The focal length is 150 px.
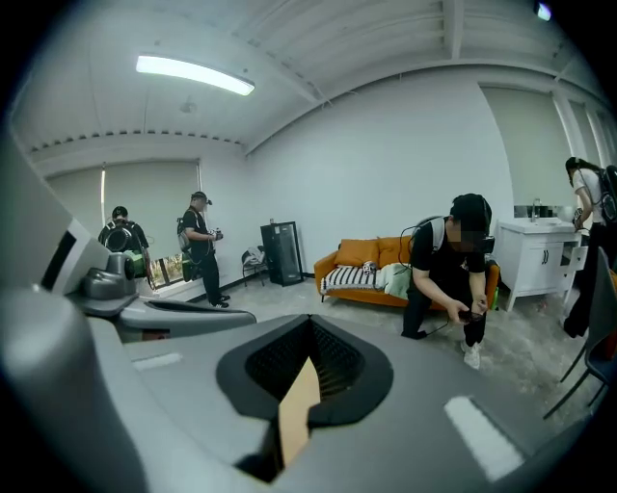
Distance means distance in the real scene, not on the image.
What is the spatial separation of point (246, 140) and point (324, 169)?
1.875 metres

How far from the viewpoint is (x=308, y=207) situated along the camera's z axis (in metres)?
2.165

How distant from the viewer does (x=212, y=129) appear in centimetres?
177.3

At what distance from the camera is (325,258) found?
168.5 centimetres

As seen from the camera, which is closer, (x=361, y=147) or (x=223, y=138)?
(x=361, y=147)

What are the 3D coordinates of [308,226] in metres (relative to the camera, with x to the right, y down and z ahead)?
(-0.063, -0.290, 2.258)

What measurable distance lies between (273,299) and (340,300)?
930 mm

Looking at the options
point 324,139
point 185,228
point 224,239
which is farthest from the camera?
point 224,239

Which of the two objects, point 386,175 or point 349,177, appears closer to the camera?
point 386,175

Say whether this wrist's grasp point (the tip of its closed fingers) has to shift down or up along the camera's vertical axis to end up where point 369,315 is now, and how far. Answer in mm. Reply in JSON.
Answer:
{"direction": "down", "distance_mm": 641}

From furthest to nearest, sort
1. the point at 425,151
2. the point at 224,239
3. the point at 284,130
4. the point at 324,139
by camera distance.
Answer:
the point at 224,239 > the point at 284,130 > the point at 324,139 > the point at 425,151

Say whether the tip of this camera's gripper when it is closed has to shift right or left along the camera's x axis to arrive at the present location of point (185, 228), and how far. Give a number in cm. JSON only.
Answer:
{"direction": "left", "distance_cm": 156.4}

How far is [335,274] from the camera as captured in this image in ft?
5.036

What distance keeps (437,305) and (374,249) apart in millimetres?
837

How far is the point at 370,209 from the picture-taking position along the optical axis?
165.2 cm

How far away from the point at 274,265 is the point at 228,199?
151.9 cm

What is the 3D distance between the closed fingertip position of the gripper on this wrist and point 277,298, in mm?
2043

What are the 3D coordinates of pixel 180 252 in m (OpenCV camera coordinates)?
(-2.237, 0.130, 1.970)

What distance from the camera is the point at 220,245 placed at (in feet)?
7.748

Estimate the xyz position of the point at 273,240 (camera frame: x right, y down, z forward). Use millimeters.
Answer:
(-635, -81, 2324)

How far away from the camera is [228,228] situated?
2481 millimetres

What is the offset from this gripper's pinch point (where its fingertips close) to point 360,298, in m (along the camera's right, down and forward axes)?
(0.466, 0.453, 1.194)

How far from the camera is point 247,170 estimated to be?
2687 mm

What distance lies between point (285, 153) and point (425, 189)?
6.889 ft

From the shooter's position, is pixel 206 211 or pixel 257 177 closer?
pixel 206 211

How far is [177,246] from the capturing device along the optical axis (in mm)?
1932

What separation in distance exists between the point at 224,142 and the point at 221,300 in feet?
9.604
